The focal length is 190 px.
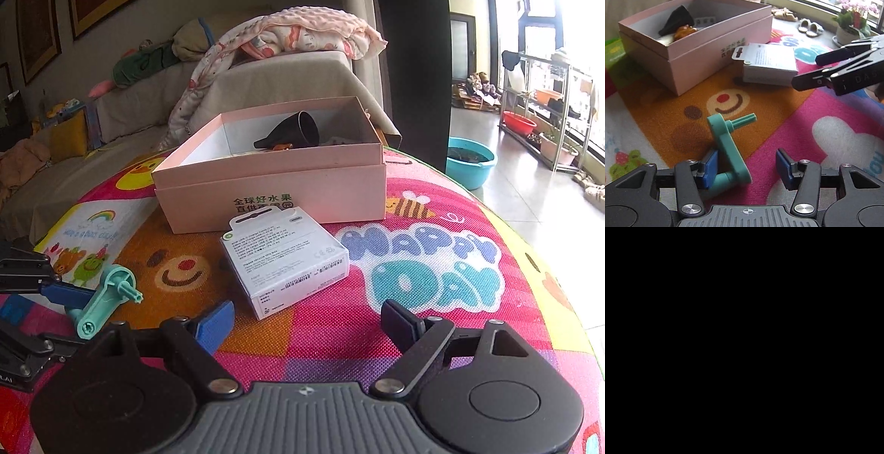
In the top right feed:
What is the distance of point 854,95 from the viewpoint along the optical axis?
224 mm

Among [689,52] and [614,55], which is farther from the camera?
[614,55]

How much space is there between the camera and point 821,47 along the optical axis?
1.080 ft

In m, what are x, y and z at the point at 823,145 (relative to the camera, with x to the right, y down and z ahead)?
(0.077, 0.032, 0.174)

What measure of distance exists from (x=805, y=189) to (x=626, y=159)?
167mm

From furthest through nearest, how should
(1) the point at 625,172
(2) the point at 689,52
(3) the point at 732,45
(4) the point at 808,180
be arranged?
(3) the point at 732,45 → (2) the point at 689,52 → (1) the point at 625,172 → (4) the point at 808,180

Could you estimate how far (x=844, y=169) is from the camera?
8.4 centimetres

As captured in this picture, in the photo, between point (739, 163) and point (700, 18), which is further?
point (700, 18)

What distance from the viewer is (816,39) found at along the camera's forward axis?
1567 mm

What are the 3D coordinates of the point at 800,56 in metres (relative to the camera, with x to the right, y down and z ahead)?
(0.088, -0.090, 0.287)

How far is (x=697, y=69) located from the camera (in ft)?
0.726

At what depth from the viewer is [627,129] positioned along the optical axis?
185 millimetres

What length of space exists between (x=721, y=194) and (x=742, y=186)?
1.9cm

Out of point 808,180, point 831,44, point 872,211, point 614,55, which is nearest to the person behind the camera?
point 872,211

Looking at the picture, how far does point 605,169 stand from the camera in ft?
0.489

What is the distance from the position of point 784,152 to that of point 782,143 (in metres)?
0.050

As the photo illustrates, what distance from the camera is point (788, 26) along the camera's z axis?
5.678ft

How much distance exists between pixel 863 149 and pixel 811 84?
0.292 feet

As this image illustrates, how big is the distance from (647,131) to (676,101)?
0.051m

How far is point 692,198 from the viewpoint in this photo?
0.068 m

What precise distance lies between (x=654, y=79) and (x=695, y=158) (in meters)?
0.142

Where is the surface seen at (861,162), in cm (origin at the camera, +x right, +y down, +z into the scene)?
(11.4, 4.9, 15.8)

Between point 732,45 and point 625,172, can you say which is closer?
point 625,172
